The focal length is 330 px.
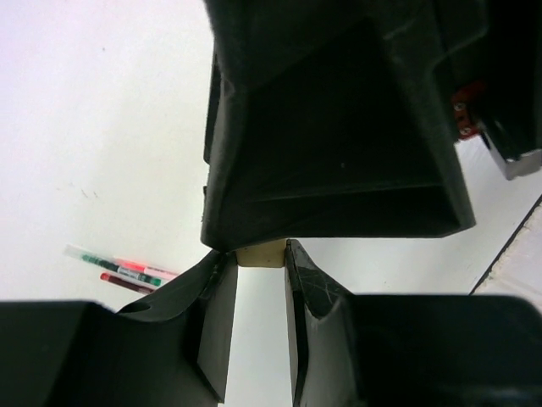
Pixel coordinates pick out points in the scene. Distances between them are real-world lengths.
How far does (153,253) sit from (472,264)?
0.39 m

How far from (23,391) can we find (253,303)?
408 mm

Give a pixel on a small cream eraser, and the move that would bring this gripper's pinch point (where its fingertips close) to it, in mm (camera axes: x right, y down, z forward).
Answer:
[260,253], offset (0, 4, 1)

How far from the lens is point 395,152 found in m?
0.07

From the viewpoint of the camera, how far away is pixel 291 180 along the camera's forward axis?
0.257ft

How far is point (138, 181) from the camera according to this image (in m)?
0.41

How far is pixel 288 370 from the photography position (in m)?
0.44

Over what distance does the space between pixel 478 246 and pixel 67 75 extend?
1.712 ft

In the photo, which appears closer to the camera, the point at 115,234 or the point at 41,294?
the point at 115,234

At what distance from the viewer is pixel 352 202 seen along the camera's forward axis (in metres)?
0.09

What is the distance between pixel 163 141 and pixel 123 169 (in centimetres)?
6.7

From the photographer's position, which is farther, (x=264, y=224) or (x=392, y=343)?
(x=264, y=224)

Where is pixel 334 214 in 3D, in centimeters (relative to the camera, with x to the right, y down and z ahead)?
(1.8, 0.2, 9.6)

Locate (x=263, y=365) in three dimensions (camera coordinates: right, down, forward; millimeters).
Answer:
(-13, 211, 440)

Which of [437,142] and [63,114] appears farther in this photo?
[63,114]

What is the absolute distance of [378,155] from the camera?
0.234 feet

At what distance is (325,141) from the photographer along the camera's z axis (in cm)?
7.1

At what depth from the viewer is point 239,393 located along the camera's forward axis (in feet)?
1.49
